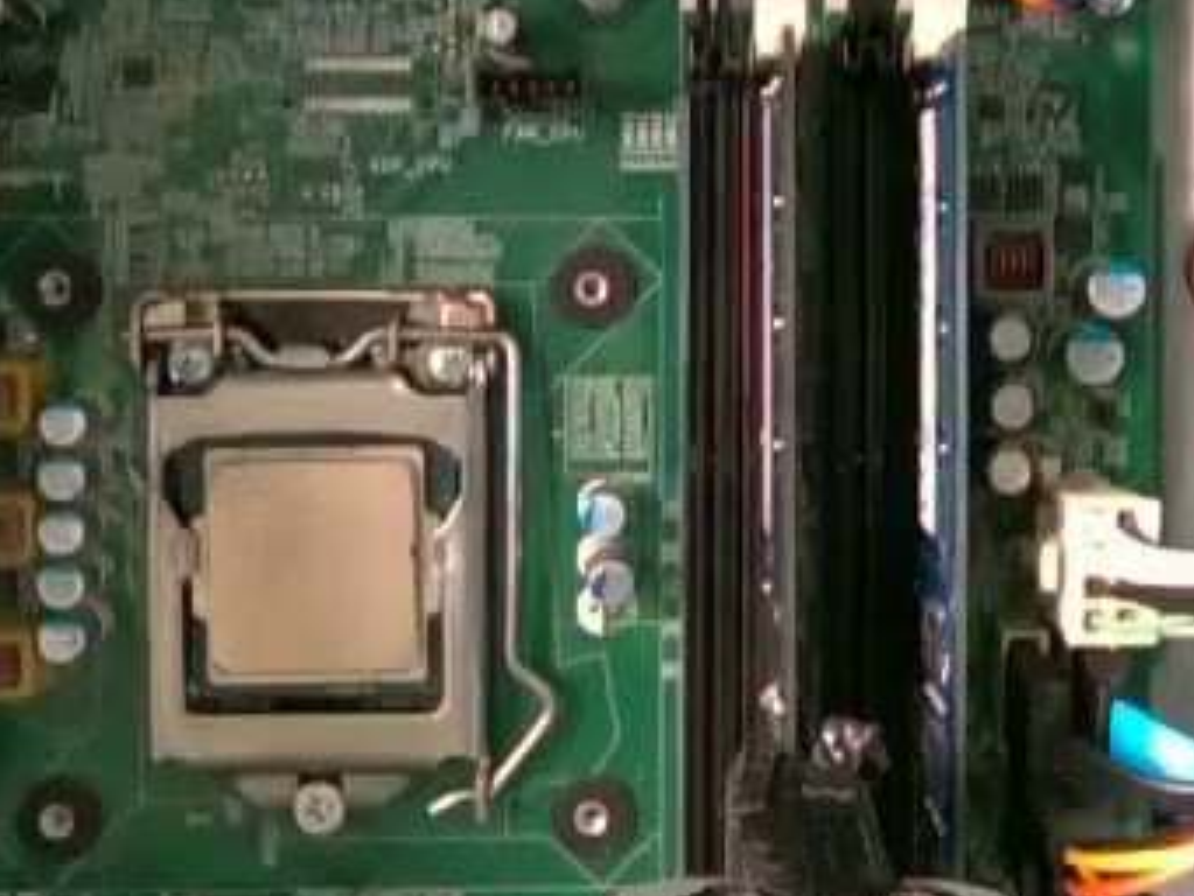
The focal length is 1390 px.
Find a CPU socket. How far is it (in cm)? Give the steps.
Pixel: (323, 530)
Opposite edges: (315, 292), (315, 771)
Size in the image = 771 − 292 = 479 px
Real size ≈ 6.7 cm
Distance = focal length × real size / size in the image = 1390 × 6.7 / 479 = 19.4 cm
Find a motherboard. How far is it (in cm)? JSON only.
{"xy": [264, 432], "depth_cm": 19.0}
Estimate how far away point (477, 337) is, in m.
0.193
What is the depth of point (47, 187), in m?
0.194
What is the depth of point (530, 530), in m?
0.196
